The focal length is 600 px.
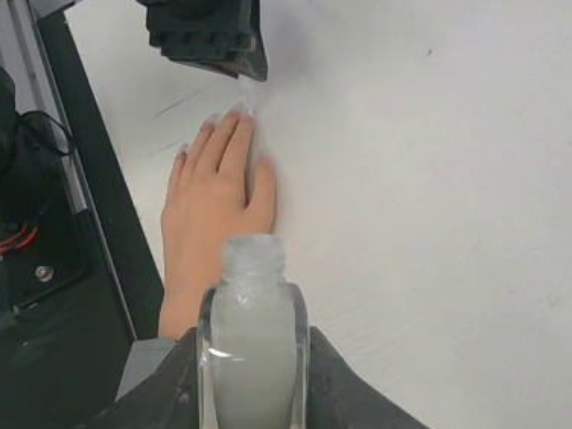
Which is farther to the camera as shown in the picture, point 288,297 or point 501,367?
point 501,367

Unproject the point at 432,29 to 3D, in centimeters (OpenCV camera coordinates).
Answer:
(12.1, -15.2, 51.3)

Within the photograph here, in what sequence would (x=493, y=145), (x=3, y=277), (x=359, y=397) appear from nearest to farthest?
(x=359, y=397) → (x=493, y=145) → (x=3, y=277)

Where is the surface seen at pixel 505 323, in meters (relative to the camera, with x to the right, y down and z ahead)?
(0.138, 0.069, 0.373)

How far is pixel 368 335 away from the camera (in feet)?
1.280

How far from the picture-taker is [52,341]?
43.6cm

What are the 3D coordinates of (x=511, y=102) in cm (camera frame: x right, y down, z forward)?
(16.8, -8.2, 45.7)

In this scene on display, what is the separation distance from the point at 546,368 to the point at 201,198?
10.01 inches

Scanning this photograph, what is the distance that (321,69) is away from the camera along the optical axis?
0.520 m

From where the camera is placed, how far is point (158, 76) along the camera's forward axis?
1.856 ft

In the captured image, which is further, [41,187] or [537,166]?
[41,187]

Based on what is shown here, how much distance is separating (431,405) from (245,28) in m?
0.268

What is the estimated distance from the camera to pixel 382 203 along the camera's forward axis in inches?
17.29

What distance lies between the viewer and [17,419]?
40.9 cm

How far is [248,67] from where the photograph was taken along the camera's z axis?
17.18 inches

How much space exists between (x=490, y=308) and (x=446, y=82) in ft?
0.628

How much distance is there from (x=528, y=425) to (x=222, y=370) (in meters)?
0.290

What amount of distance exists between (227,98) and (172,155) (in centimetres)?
7.1

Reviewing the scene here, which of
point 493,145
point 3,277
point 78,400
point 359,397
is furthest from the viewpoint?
point 3,277

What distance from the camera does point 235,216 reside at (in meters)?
0.426

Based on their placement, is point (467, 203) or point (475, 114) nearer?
point (467, 203)

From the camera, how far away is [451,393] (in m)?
0.359
